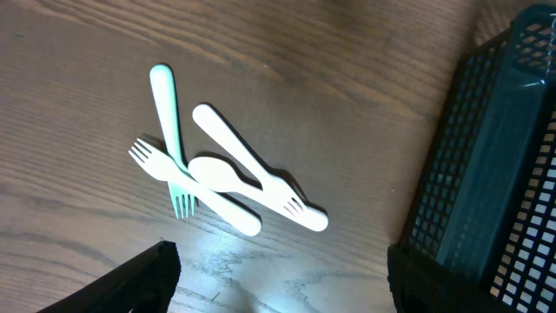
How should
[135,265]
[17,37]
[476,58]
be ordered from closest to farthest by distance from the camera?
1. [135,265]
2. [476,58]
3. [17,37]

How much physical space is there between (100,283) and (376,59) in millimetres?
310

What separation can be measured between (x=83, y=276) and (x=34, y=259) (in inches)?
2.21

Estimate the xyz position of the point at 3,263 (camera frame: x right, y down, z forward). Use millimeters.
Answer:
(-302, 115, 306)

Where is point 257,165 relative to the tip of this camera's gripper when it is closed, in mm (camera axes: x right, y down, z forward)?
(-23, -25, 203)

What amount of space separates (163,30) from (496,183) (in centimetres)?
39.6

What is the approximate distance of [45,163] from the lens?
30.0 centimetres

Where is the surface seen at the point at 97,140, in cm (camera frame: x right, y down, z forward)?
(-19.6, -1.8, 30.0)

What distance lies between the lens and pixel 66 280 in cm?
30.9

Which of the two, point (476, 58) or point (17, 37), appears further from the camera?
point (17, 37)

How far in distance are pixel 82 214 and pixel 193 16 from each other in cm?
24.4

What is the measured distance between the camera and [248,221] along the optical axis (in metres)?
0.30

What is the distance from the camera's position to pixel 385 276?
0.32 metres

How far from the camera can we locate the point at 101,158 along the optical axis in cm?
30.1

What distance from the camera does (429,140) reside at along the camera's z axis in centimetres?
31.1

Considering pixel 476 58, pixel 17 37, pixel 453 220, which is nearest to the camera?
pixel 453 220

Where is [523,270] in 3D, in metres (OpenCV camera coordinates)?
(0.238, 0.112, 0.274)

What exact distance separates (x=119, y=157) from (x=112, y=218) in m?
0.07

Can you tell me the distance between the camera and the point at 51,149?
299 millimetres

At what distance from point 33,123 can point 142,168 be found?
0.432 feet

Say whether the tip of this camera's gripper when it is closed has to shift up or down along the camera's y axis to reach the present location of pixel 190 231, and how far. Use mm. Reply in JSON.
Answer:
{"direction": "down", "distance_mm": 48}

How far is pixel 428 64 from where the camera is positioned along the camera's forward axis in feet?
1.00

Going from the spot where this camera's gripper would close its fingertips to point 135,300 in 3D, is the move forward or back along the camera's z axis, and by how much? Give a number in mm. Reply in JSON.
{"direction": "back", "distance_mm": 22}

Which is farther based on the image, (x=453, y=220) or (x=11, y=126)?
(x=11, y=126)

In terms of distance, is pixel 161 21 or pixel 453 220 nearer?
pixel 453 220

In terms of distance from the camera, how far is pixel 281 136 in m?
0.31

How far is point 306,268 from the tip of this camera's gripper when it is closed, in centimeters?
24.1
